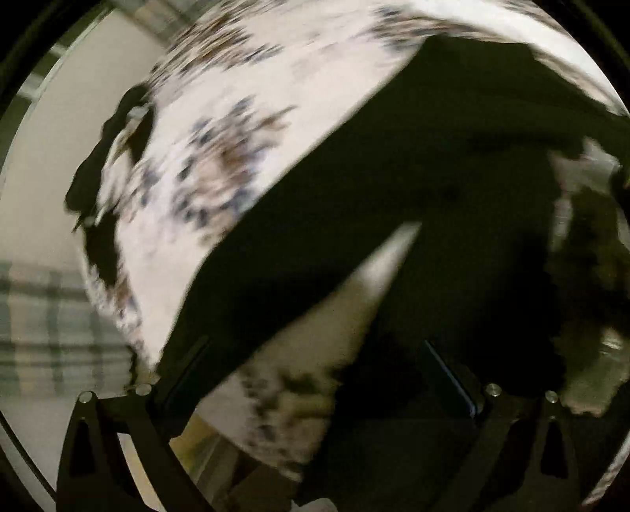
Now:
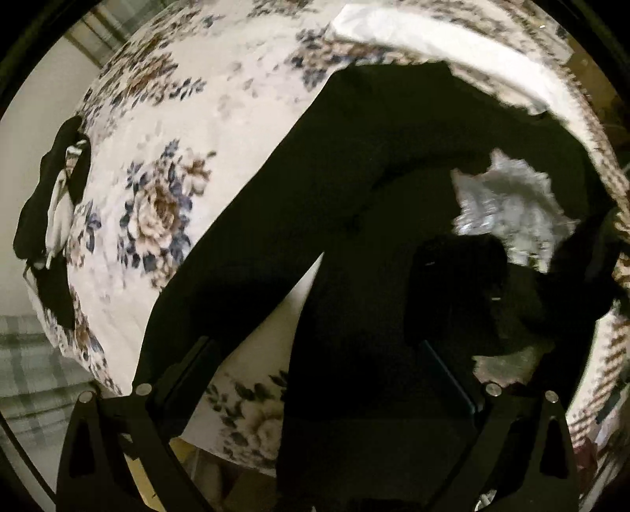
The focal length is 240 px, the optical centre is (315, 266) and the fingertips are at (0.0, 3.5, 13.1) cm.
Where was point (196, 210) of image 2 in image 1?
[265, 163]
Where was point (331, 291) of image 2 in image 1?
[407, 275]
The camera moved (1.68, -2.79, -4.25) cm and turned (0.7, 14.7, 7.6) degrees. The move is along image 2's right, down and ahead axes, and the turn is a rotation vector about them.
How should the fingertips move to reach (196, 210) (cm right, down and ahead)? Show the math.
Same point in image 1: (265, 163)
Lens distortion: noticeable, but triangulation still works here
Corrected for the turn = (265, 163) rotated by (-0.7, -14.7, -7.6) degrees = (181, 169)
Shift in y = 169 − 210 = -41 px
Pixels from centre = 169 − 266 = -97 px
Depth = (focal length × move down − pixels from centre × move ahead) ÷ shift = (240 × (-2.79) − (-97) × (-4.25)) ÷ (-41) = (-669.6 − 412.25) ÷ (-41) = -1081.85 ÷ (-41) = 26.4 cm
Right of the camera ≈ -14.7 cm
Down from the camera ≈ -6.9 cm
Offset = (right, down, depth) − fingertips = (-14.7, -6.9, 26.4) − (0.0, 3.5, 13.1) = (-14.7, -10.4, 13.3) cm
Would closing now pinch that exact spot? no
